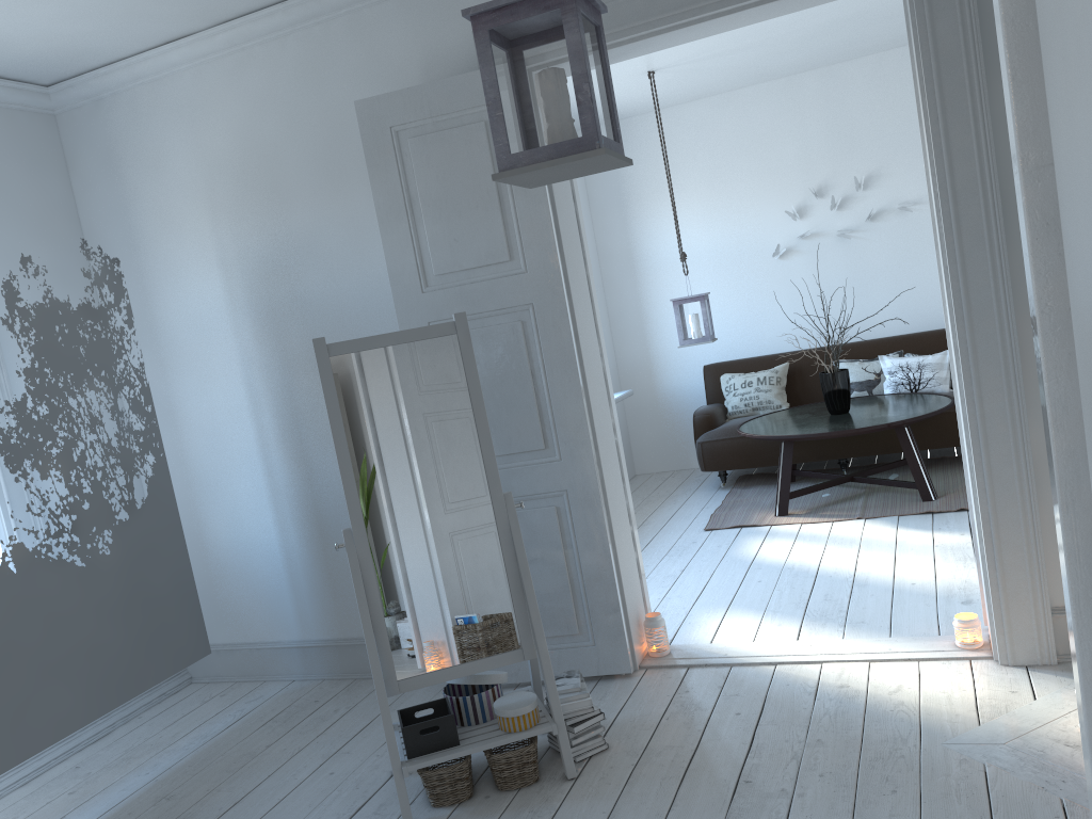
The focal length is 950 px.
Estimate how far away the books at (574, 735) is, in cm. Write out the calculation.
Edge pixels: (548, 741), (604, 728)
True size: about 19.3 cm
Size in pixels = sqrt((604 - 548)^2 + (741 - 728)^2) = 57 px
Depth = focal length * true size / size in pixels = 950 * 19.3 / 57 = 321.7 cm
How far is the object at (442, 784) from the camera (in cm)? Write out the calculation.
Edge pixels: (417, 773), (471, 757)
True size: about 18.0 cm
Size in pixels = sqrt((471 - 417)^2 + (773 - 757)^2) = 56 px
Depth = focal length * true size / size in pixels = 950 * 18.0 / 56 = 305.4 cm
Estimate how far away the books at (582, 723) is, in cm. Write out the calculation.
Edge pixels: (566, 727), (604, 717)
True size: about 13.0 cm
Size in pixels = sqrt((604 - 566)^2 + (727 - 717)^2) = 39 px
Depth = focal length * true size / size in pixels = 950 * 13.0 / 39 = 316.7 cm
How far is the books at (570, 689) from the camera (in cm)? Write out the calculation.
Edge pixels: (567, 672), (577, 700)
True size: about 10.1 cm
Size in pixels = sqrt((577 - 567)^2 + (700 - 672)^2) = 30 px
Depth = focal length * true size / size in pixels = 950 * 10.1 / 30 = 319.8 cm
